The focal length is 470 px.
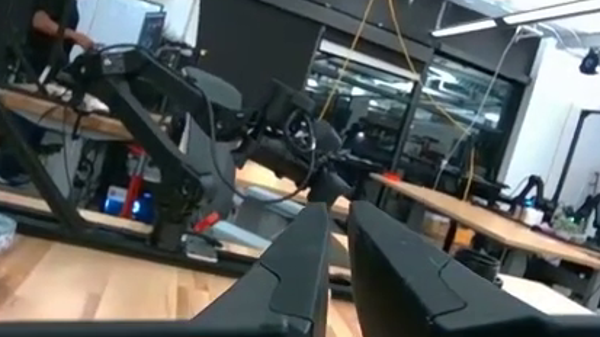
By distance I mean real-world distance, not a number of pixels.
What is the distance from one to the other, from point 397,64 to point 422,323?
5.06m

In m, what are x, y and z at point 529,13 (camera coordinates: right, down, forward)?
(2.139, -1.440, 4.264)

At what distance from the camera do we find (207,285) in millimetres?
710

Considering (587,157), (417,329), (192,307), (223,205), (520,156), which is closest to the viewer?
(417,329)

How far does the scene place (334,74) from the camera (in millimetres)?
4842

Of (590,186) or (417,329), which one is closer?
(417,329)

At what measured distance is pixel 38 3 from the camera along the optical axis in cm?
256.9

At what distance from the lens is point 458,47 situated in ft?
16.16

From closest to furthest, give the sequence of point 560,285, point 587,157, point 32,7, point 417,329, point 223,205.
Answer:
1. point 417,329
2. point 223,205
3. point 32,7
4. point 560,285
5. point 587,157

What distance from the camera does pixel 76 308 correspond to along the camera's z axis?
53.6 cm

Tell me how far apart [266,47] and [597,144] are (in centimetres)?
310.0

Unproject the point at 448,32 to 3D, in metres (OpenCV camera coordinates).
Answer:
(1.573, -1.442, 4.899)

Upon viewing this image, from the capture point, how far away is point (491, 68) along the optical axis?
195.55 inches

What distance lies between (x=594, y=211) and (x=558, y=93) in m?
1.97

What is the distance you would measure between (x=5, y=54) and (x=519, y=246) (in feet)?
9.22

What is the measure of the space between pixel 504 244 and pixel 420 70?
284.1 cm

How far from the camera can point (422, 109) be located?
4.94 metres

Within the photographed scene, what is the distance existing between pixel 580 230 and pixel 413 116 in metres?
2.08

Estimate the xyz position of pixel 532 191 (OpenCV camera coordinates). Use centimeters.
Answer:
(184.8, 17.6, 373.0)

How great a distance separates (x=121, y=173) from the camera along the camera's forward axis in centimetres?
208.1

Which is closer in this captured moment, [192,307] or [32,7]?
[192,307]

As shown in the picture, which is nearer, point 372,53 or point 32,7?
point 32,7

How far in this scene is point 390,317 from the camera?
0.257ft
